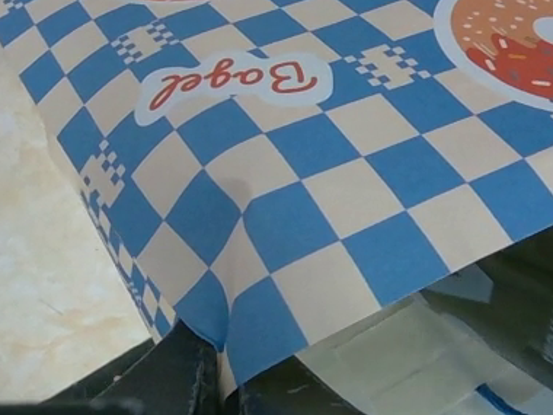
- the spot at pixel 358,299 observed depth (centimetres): 9.6
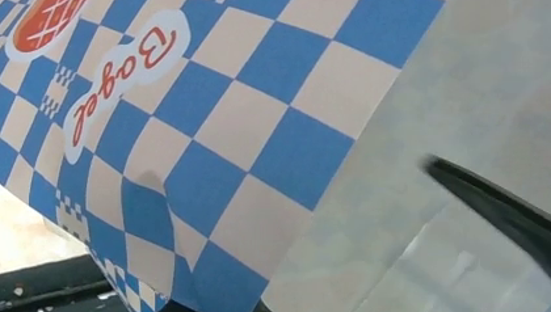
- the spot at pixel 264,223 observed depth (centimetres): 9.4
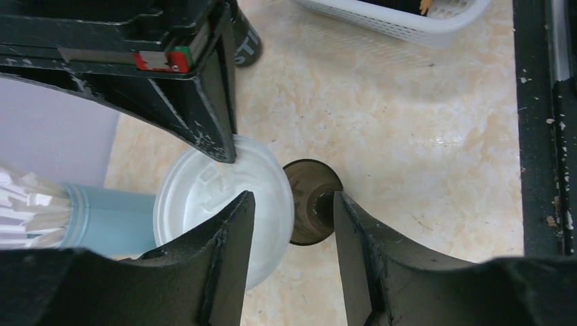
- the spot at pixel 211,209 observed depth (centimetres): 18.5
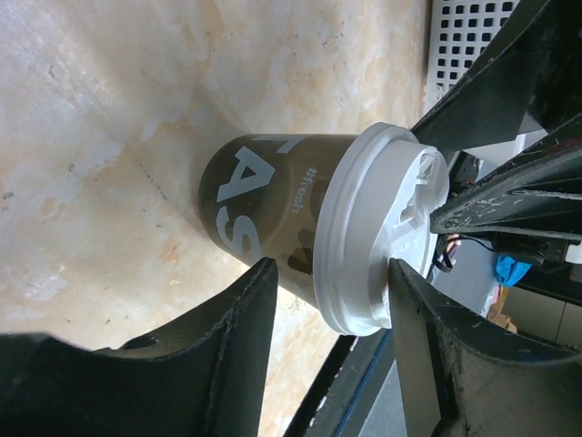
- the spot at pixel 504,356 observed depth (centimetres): 6.0
